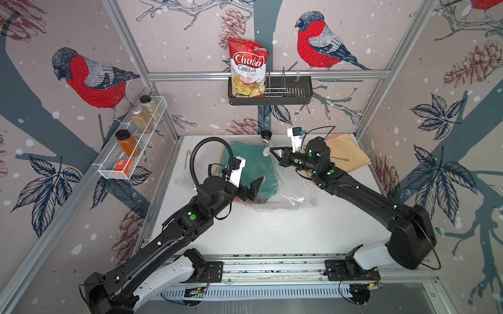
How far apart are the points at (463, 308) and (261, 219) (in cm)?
77.3
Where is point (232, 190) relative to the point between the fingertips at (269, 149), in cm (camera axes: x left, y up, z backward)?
12.7, -13.0, 16.8
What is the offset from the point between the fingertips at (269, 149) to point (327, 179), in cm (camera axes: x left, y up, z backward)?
-16.7, -9.5, 16.9
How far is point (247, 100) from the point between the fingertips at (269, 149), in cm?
30.5
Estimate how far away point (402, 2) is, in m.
0.754
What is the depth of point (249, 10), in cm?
78.2
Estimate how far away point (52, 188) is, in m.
0.531
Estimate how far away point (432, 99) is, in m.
0.736
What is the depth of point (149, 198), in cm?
99.9
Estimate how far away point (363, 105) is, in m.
1.155
